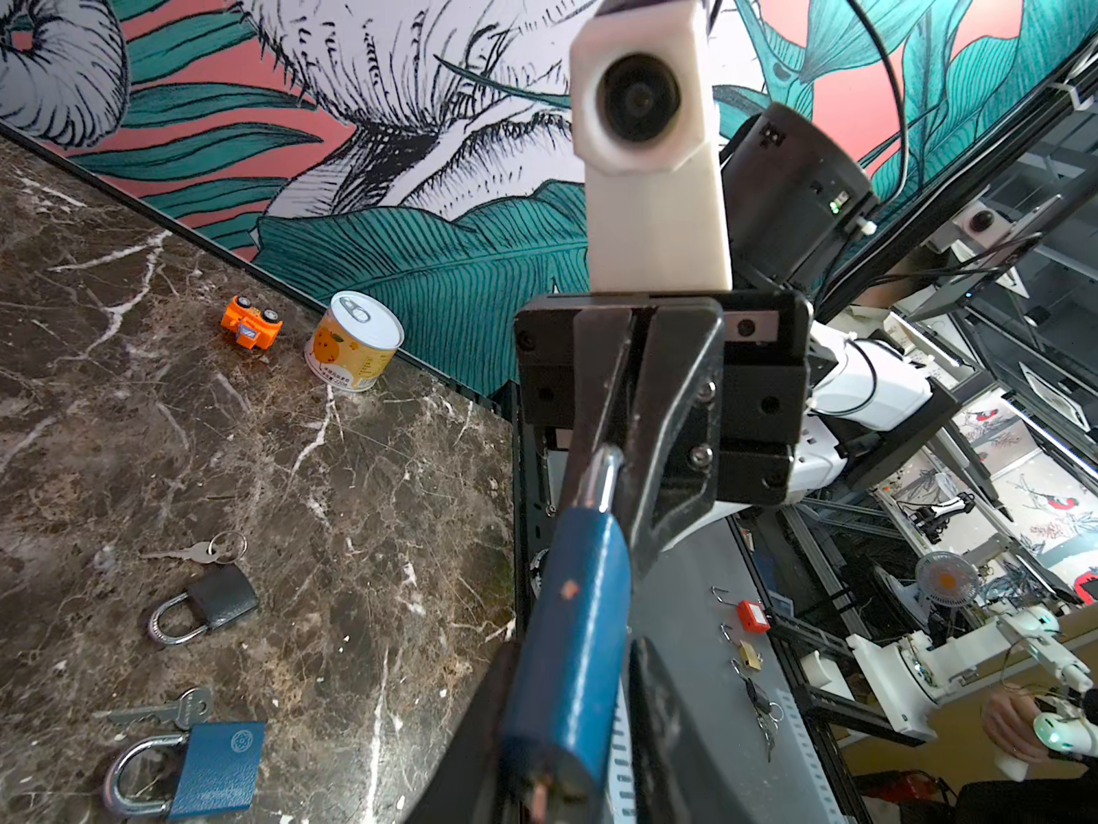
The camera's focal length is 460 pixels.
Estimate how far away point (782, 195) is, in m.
0.198
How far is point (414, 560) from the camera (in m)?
0.406
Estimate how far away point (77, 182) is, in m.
0.413
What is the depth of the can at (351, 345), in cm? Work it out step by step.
Real size ≈ 9.5 cm
Edges: (330, 385), (377, 301)
Size in pixels = √((377 − 330)² + (385 − 301)²) = 96 px
Distance from the camera = focal length × real size / size in pixels = 460 × 9.5 / 96 = 45.5 cm
